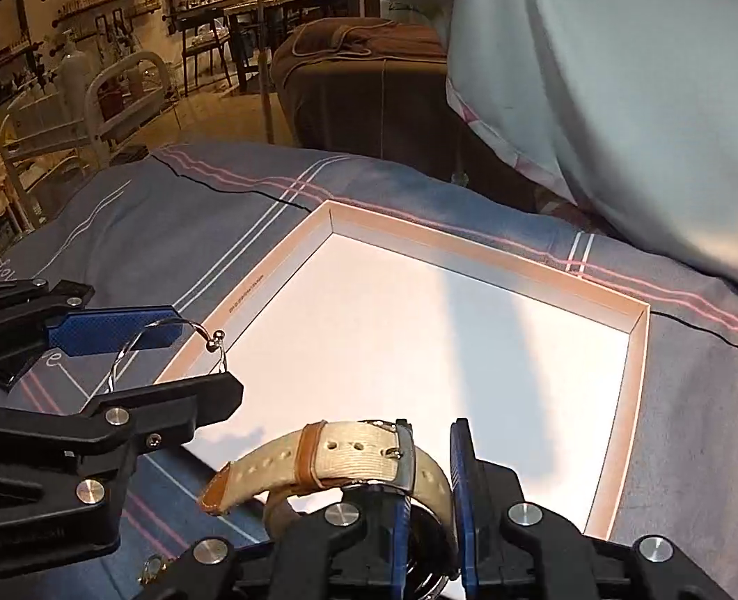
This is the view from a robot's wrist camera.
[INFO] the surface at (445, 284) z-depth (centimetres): 35.2
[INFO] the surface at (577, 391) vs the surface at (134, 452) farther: surface at (577, 391)
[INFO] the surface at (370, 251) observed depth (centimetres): 38.6
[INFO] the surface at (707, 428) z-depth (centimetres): 23.0
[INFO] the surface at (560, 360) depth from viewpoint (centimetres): 29.1
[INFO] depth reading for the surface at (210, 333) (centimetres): 30.2
